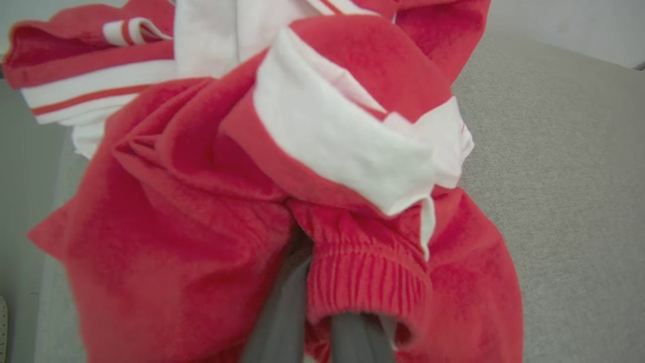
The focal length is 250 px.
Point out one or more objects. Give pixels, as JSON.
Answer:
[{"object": "clothing", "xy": [363, 272]}, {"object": "seat", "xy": [554, 177]}]

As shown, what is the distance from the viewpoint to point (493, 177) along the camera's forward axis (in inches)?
5.98

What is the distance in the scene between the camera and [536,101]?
0.639ft

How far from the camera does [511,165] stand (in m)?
0.159
